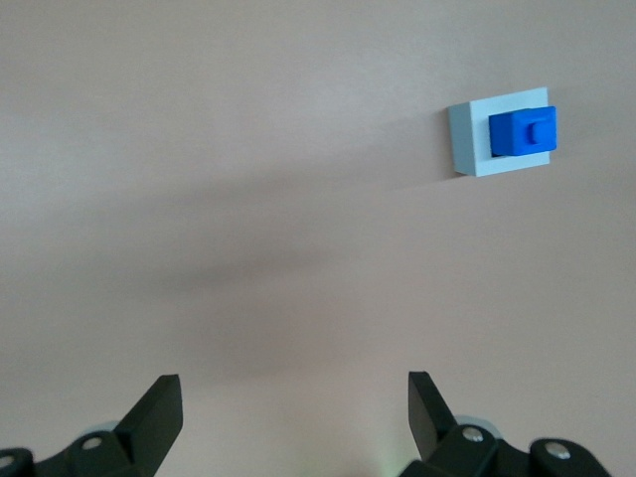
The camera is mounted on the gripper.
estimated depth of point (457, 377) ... 0.630 metres.
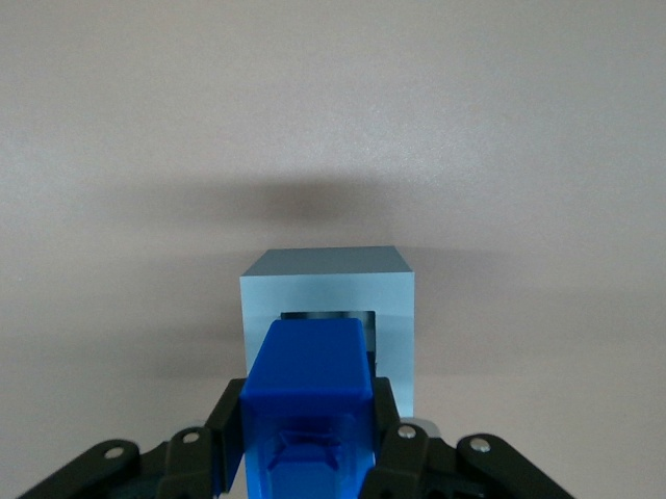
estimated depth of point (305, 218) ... 0.282 metres.
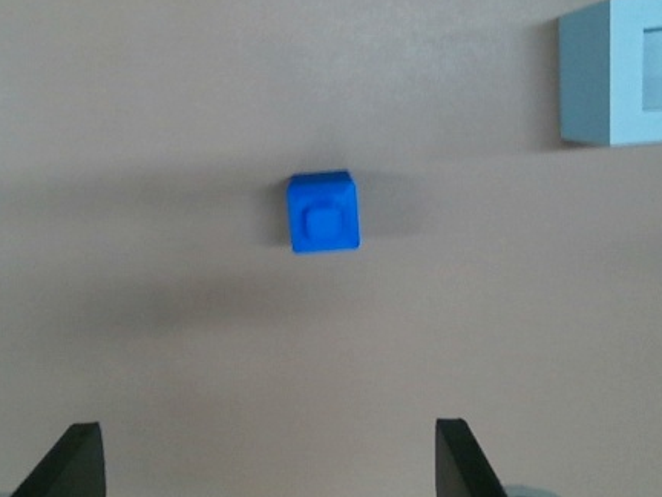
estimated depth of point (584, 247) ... 0.475 metres.
